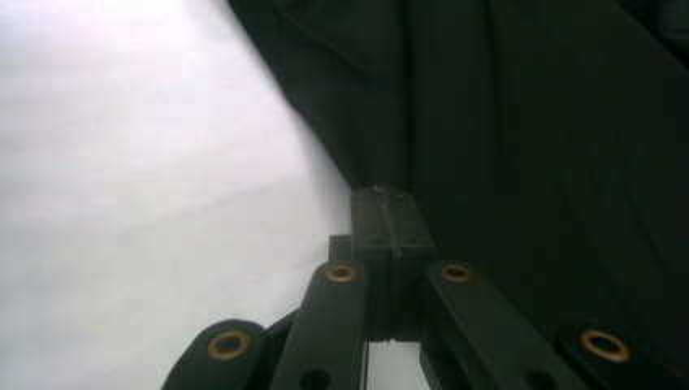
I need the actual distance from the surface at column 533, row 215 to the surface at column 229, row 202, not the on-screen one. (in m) About 0.132 m
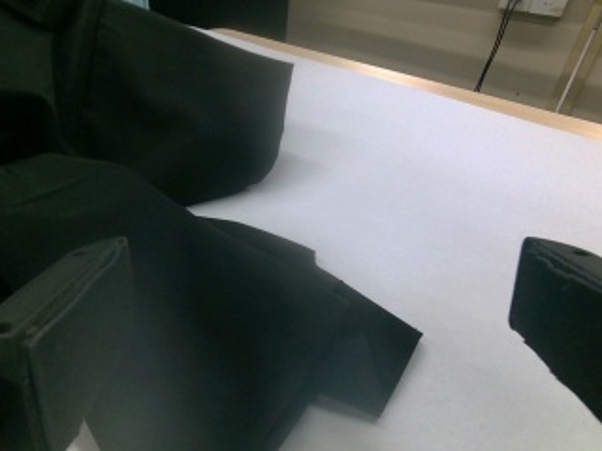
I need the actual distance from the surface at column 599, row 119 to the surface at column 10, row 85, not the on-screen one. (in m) About 1.471 m
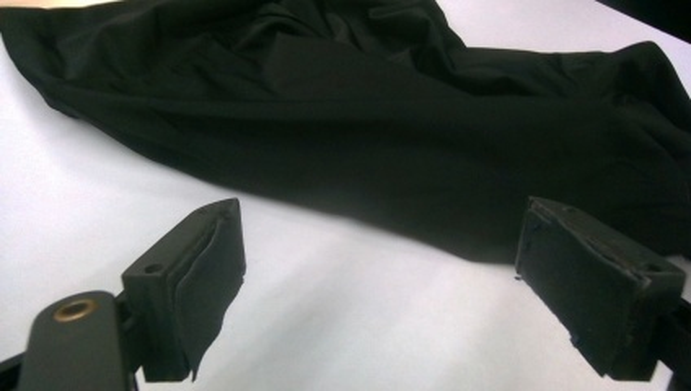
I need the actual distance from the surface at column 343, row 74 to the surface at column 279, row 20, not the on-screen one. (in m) About 0.072 m
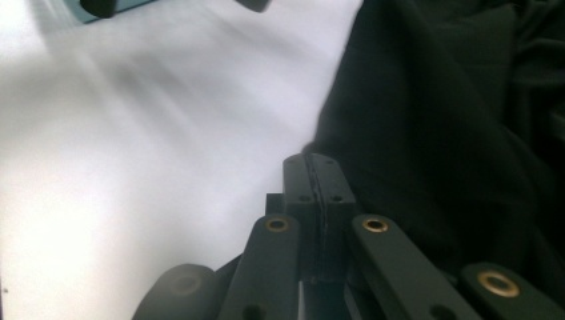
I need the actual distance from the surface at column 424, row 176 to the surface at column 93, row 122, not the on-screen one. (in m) About 0.226 m
